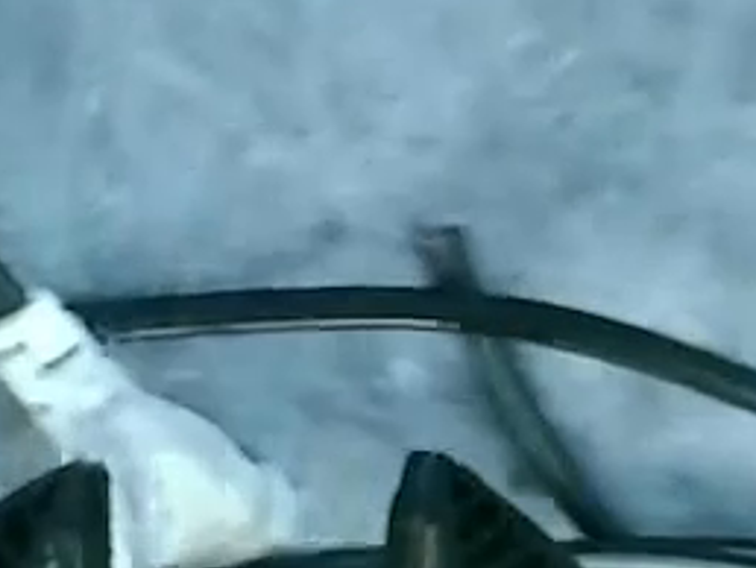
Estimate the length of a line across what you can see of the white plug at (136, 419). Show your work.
Actual size: about 3.4 cm
Edge pixels: (73, 315), (222, 563)
Apparent size = sqrt((222 - 73)^2 + (563 - 315)^2) = 289 px
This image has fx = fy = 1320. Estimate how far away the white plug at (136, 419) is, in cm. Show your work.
Depth = focal length * actual size / apparent size = 1320 * 3.4 / 289 = 15.5 cm
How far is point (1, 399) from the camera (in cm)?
14.8
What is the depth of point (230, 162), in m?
0.136
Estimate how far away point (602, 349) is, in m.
0.141
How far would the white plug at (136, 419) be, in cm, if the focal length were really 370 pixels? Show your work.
Depth = focal length * actual size / apparent size = 370 * 3.4 / 289 = 4.4 cm
